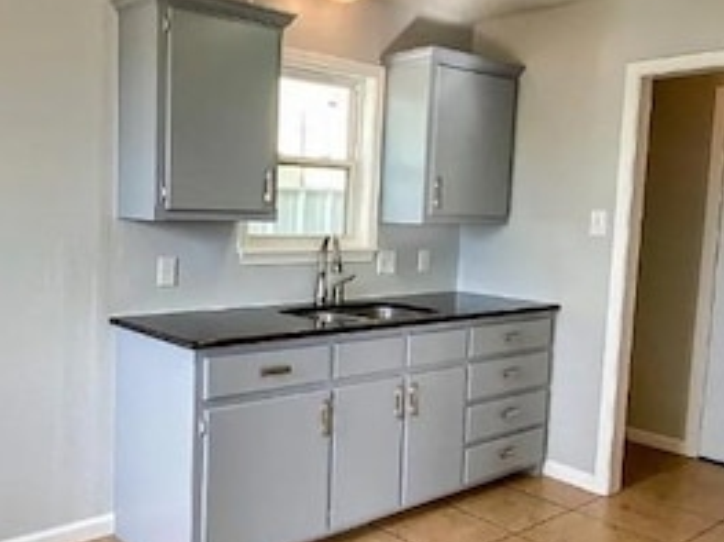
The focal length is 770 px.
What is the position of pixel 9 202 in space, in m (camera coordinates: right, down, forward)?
(-1.28, -0.25, 2.68)

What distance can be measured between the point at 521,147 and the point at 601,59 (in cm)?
56

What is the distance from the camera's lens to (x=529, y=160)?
4.26 metres

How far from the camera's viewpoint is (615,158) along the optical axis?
3.93 metres

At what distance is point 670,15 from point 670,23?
1.4 inches

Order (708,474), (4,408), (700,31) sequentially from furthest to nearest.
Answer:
(708,474)
(700,31)
(4,408)

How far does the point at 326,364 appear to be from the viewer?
2.98 meters

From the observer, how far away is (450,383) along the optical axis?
3.55 m

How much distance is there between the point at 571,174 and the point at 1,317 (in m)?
2.80

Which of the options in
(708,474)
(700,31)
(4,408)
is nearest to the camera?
(4,408)

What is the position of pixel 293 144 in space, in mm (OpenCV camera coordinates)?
(-349, -589, 3712)

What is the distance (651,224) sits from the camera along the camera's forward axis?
16.1 ft

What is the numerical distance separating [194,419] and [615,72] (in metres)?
2.63

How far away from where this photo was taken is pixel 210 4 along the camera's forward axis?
2.90 metres

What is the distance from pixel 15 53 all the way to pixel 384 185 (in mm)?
1915

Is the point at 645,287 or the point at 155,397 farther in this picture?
the point at 645,287

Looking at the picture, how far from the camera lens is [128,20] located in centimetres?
292

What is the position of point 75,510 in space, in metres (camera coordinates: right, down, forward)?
(-1.16, 0.96, 2.92)

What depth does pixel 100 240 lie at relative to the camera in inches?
115

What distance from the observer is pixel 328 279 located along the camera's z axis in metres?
3.76

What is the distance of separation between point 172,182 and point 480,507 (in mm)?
2074

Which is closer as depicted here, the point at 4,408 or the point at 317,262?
the point at 4,408

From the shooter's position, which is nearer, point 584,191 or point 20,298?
point 20,298
